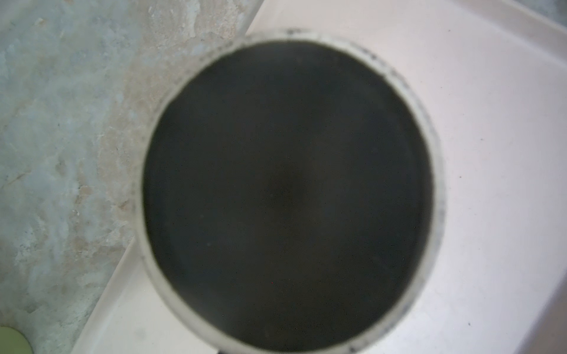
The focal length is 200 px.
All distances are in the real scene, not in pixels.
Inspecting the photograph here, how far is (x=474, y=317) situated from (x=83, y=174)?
1.012ft

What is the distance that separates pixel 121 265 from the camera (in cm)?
15.2

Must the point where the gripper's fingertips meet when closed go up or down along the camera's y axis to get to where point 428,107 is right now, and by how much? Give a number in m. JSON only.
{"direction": "up", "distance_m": 0.104}

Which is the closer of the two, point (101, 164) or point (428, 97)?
point (428, 97)

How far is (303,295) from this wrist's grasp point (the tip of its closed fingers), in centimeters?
5.2

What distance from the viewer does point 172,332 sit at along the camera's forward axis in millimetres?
151

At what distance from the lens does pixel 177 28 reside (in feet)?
0.519

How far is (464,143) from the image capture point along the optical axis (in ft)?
0.441

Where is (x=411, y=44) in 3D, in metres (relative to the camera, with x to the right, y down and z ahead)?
(0.096, -0.094, 0.138)

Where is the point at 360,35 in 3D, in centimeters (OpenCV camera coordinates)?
(6.2, -10.3, 14.1)

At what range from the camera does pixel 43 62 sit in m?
0.169

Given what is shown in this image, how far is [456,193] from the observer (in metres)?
0.135

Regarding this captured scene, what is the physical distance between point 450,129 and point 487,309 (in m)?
0.115

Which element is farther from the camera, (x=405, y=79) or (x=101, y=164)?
(x=101, y=164)

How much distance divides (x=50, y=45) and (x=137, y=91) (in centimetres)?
9.0

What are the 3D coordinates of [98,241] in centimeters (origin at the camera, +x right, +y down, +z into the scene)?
(-14.3, 4.0, 16.1)

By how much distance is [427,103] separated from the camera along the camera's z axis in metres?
0.137

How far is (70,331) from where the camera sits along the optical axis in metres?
0.162

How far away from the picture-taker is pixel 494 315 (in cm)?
13.2

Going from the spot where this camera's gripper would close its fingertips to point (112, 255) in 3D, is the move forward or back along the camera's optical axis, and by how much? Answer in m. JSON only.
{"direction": "forward", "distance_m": 0.066}

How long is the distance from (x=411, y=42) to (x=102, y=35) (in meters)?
0.241

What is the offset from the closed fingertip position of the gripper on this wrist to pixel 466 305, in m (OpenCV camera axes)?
(0.132, 0.022, 0.039)

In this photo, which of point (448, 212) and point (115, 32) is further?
point (115, 32)

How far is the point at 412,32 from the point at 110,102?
235 millimetres

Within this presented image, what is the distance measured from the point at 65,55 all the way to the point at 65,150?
0.076m
